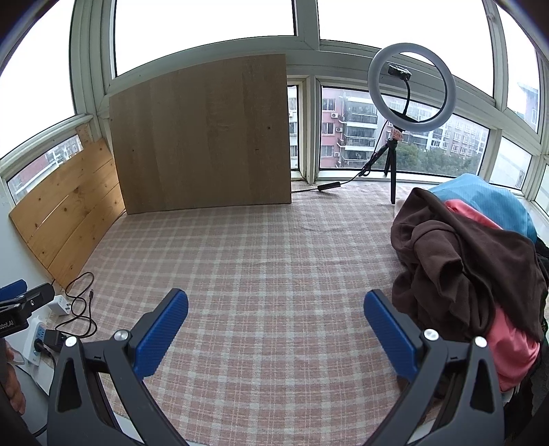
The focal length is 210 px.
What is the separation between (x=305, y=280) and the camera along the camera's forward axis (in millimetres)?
372

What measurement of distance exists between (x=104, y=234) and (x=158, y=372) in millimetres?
499

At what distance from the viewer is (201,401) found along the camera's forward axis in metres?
0.206

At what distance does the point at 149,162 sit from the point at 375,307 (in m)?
0.635

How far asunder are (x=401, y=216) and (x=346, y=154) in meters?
0.404

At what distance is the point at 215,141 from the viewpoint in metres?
0.494

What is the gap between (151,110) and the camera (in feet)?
1.455

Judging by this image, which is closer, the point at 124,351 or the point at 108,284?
the point at 124,351

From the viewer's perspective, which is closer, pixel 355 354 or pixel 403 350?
pixel 403 350

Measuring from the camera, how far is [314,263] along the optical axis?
0.402m

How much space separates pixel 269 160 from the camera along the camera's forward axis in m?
0.518

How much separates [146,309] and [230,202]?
355 millimetres

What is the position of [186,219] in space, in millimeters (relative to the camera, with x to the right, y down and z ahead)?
(-243, -26, 542)

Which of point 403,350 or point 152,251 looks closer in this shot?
point 403,350

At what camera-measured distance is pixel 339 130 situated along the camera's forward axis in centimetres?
59.7

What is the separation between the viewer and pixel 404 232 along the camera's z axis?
286mm

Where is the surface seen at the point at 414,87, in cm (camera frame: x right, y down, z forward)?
(41.2, -42.0, 41.8)
